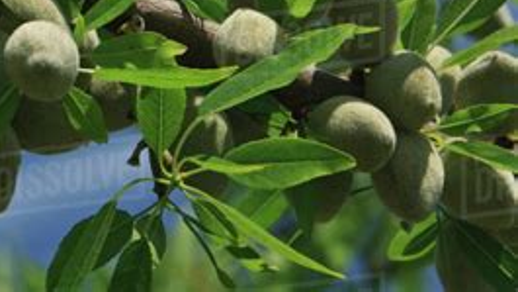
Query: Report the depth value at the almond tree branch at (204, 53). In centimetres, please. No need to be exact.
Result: ~90 centimeters.
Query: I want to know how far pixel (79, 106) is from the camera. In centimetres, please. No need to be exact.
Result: ~85 centimeters.
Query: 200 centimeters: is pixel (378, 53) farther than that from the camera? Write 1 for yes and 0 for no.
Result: 0
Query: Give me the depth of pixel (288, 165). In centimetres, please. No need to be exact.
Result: ~87 centimeters.
